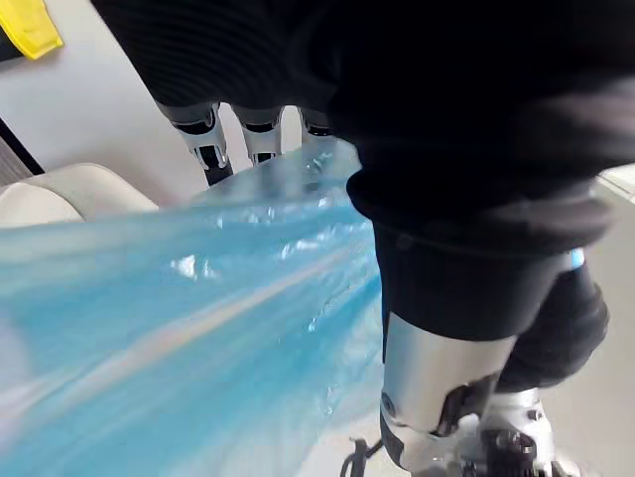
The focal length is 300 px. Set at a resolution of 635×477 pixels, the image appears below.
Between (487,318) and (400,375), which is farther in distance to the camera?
(400,375)

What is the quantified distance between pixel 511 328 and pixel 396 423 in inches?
2.15

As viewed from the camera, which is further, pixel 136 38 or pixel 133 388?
pixel 133 388

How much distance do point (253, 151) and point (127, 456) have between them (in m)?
0.152

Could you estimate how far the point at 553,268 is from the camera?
0.058 meters

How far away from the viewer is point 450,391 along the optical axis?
8.4cm

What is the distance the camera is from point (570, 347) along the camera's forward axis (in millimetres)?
156

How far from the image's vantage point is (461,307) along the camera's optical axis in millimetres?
65

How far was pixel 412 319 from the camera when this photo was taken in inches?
2.96

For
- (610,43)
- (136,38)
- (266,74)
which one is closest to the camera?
(610,43)

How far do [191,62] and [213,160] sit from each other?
10.0 cm

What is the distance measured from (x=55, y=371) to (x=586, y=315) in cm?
24.5

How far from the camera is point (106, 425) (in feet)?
0.436

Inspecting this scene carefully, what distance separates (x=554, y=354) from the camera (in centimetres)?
16.2

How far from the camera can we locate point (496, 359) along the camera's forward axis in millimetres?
76

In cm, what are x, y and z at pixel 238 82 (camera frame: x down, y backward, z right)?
(-3.8, -6.9, -2.0)

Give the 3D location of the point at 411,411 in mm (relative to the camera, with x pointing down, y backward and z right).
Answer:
(50, -93, 27)

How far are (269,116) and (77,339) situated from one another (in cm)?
12.9

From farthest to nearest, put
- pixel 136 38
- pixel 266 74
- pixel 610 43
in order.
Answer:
1. pixel 136 38
2. pixel 266 74
3. pixel 610 43

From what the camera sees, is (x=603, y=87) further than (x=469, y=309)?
No

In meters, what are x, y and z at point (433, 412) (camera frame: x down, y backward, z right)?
(0.049, -0.090, 0.032)

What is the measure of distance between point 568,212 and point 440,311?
0.101 feet

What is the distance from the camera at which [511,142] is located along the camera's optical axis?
0.146 feet
